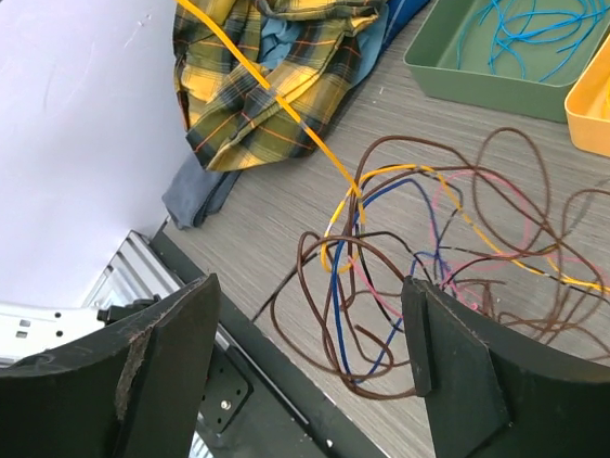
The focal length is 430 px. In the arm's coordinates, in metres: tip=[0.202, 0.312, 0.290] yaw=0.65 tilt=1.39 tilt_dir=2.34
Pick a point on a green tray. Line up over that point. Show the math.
Green tray: pixel (431, 54)
Going straight down, the gripper lands at: (494, 389)
Error right in the image ≈ 0.002 m
Error up in the image ≈ 0.361 m
Image right, in the arm's axes = (cos(yaw), sin(yaw)) = (cos(0.65), sin(0.65)) = (0.796, 0.605)
Image up, in the arm's axes = (-sin(yaw), cos(yaw)) = (-0.605, 0.796)
Move = error right × image right + error up × image up = 0.002 × (0.796, 0.605) + 0.361 × (-0.605, 0.796) = (-0.217, 0.289) m
Goal = tip + move = (0.202, 0.312) + (-0.217, 0.289) = (-0.015, 0.601) m
Length of the move = √((-0.217)² + 0.289²) = 0.361 m
Lined up to begin with (within 0.02 m)? 0.361 ≥ 0.02, so no
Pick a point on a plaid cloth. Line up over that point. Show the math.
Plaid cloth: pixel (238, 130)
Going straight down, the gripper lands at: (494, 389)
Error right in the image ≈ -0.220 m
Error up in the image ≈ 0.298 m
Image right, in the arm's axes = (cos(yaw), sin(yaw)) = (cos(0.65), sin(0.65)) = (0.796, 0.605)
Image up, in the arm's axes = (-sin(yaw), cos(yaw)) = (-0.605, 0.796)
Move = error right × image right + error up × image up = -0.220 × (0.796, 0.605) + 0.298 × (-0.605, 0.796) = (-0.355, 0.104) m
Goal = tip + move = (0.202, 0.312) + (-0.355, 0.104) = (-0.153, 0.416) m
Length of the move = √((-0.355)² + 0.104²) = 0.370 m
Lined up to begin with (within 0.02 m)? 0.370 ≥ 0.02, so no
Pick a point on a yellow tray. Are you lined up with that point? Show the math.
Yellow tray: pixel (597, 131)
Going straight down, the gripper lands at: (494, 389)
Error right in the image ≈ 0.124 m
Error up in the image ≈ 0.182 m
Image right, in the arm's axes = (cos(yaw), sin(yaw)) = (cos(0.65), sin(0.65)) = (0.796, 0.605)
Image up, in the arm's axes = (-sin(yaw), cos(yaw)) = (-0.605, 0.796)
Move = error right × image right + error up × image up = 0.124 × (0.796, 0.605) + 0.182 × (-0.605, 0.796) = (-0.011, 0.220) m
Goal = tip + move = (0.202, 0.312) + (-0.011, 0.220) = (0.191, 0.532) m
Length of the move = √((-0.011)² + 0.220²) = 0.220 m
Lined up (within 0.02 m)? 0.220 ≥ 0.02, so no
